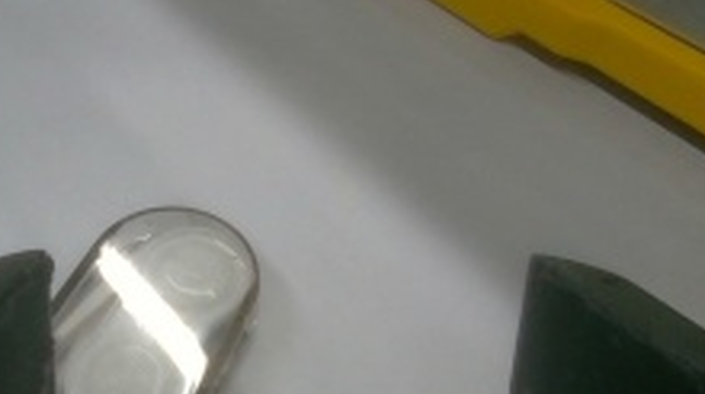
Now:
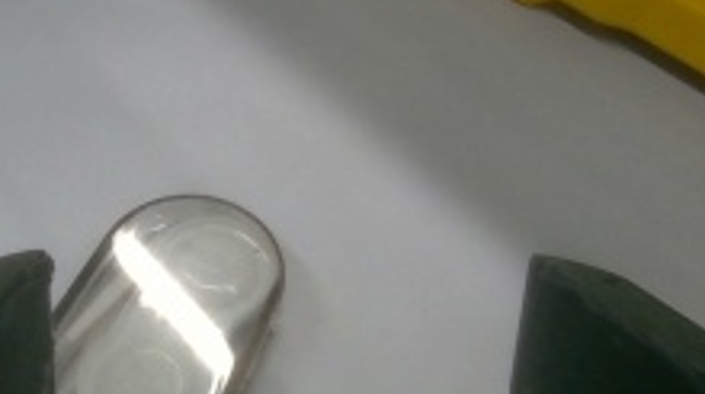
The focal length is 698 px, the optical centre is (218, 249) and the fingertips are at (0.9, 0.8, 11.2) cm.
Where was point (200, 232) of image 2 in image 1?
[182, 241]
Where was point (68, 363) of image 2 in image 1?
[59, 360]
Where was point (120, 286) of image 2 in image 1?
[104, 292]
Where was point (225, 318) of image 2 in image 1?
[203, 320]
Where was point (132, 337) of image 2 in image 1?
[117, 336]
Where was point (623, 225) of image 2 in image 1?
[582, 243]
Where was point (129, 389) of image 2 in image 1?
[114, 382]
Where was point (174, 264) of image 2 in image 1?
[158, 271]
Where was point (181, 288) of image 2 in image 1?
[160, 295]
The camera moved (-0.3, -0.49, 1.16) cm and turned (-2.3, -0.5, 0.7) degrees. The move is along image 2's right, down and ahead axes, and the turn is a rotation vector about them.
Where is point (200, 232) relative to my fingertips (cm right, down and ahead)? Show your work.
Same point in image 1: (182, 241)
Lens distortion: small
Corrected for the turn = (182, 241) rotated by (2.3, 0.5, -0.7) degrees = (188, 213)
Shift in y = 213 - 232 = -19 px
Pixels from centre = 213 - 249 = -36 px
Depth = (focal length * move down - pixels from centre * move ahead) / shift = (698 * (-0.49) - (-36) * 1.16) / (-19) = (-342.02 - (-41.76)) / (-19) = -300.26 / (-19) = 15.8 cm
Right of the camera = (x - centre x) * depth / focal length = (200 - 218) * 15.8 / 698 = -0.4 cm
Down from the camera = (y - centre y) * depth / focal length = (232 - 249) * 15.8 / 698 = -0.4 cm
From the fingertips = (right, down, depth) - fingertips = (-0.4, -0.4, 15.8) - (0.9, 0.8, 11.2) = (-1.3, -1.2, 4.6) cm
Between the fingers? no
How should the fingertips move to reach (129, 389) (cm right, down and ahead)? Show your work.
Same point in image 1: (114, 382)
Lens distortion: small
Corrected for the turn = (114, 382) rotated by (2.3, 0.5, -0.7) degrees = (122, 354)
Shift in y = 354 - 389 = -35 px
Pixels from centre = 354 - 249 = 105 px
Depth = (focal length * move down - pixels from centre * move ahead) / shift = (698 * (-0.49) - 105 * 1.16) / (-35) = (-342.02 - 121.8) / (-35) = -463.82 / (-35) = 13.3 cm
Right of the camera = (x - centre x) * depth / focal length = (129 - 218) * 13.3 / 698 = -1.7 cm
Down from the camera = (y - centre y) * depth / focal length = (389 - 249) * 13.3 / 698 = 2.7 cm
From the fingertips = (right, down, depth) - fingertips = (-1.7, 2.7, 13.3) - (0.9, 0.8, 11.2) = (-2.6, 1.9, 2.1) cm
Between the fingers? no
